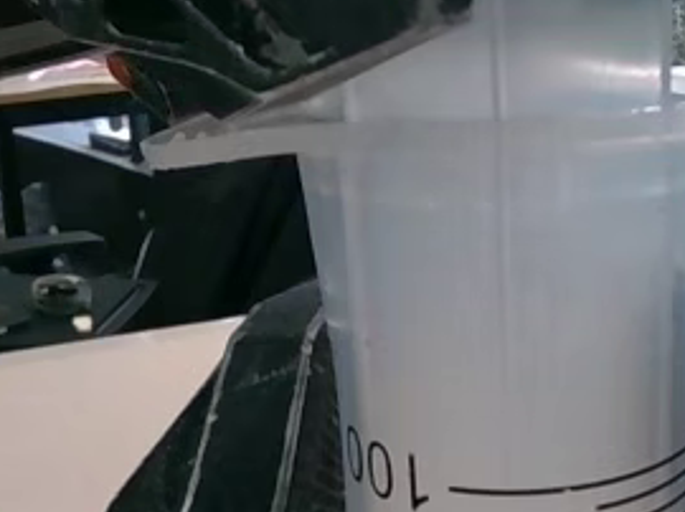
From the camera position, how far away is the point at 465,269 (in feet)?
0.238

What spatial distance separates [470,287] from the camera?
7.3 cm

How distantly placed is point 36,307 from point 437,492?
96.8 cm

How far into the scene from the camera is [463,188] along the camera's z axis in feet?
0.233

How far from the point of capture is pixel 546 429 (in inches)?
2.95

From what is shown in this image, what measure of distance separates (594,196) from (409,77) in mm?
16

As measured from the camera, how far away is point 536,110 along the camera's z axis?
69 mm

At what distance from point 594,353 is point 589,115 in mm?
18

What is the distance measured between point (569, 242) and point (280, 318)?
2.7cm

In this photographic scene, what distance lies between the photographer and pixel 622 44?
0.224 feet

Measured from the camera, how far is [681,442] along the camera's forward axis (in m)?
0.079

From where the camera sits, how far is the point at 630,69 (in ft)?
0.226

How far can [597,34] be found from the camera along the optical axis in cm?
6.8

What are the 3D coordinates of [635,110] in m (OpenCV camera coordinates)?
(0.021, -0.010, 0.070)

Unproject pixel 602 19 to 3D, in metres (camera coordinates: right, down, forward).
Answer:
(0.018, -0.016, 0.068)

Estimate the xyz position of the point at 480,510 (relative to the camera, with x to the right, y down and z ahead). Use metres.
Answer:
(0.011, 0.020, 0.078)

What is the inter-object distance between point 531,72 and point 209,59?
25mm
